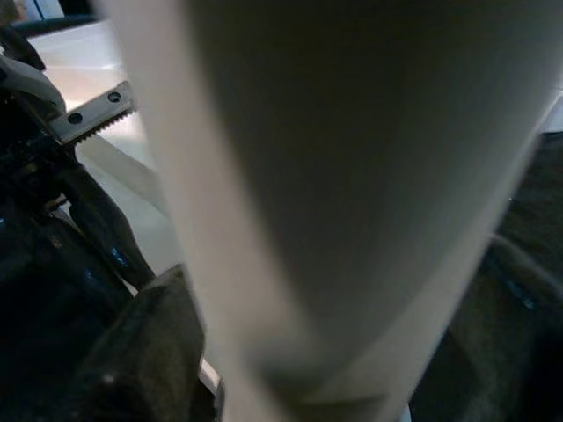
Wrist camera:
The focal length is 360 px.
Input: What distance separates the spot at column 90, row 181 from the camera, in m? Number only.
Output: 0.149
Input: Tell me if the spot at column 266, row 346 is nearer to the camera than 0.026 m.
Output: No.
